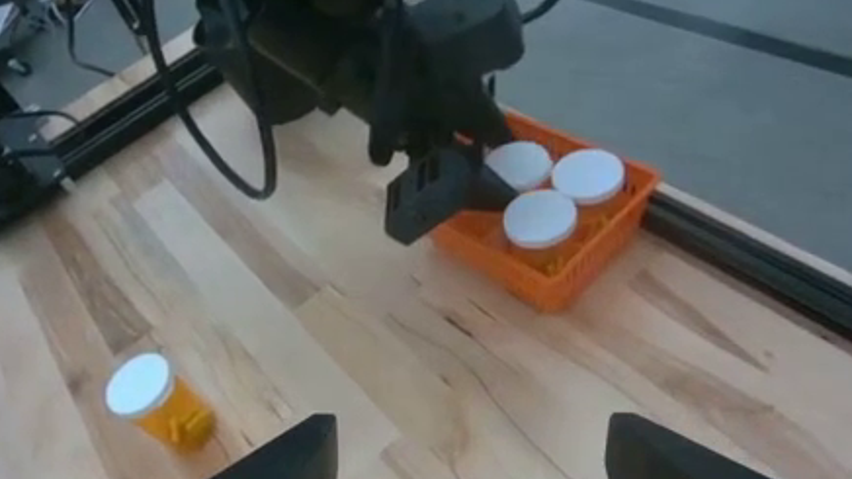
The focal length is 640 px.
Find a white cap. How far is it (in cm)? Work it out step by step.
Pixel: (591, 169)
Edge pixels: (553, 176), (624, 176)
Size in the image = 624 - 553 = 71 px
Actual size ≈ 4.4 cm
Distance from the camera = focal length × actual size / size in the image = 640 × 4.4 / 71 = 39.7 cm
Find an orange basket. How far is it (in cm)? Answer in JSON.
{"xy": [548, 284], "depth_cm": 38.6}
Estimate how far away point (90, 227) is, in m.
0.638
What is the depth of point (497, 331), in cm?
43.5
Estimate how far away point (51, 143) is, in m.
0.716
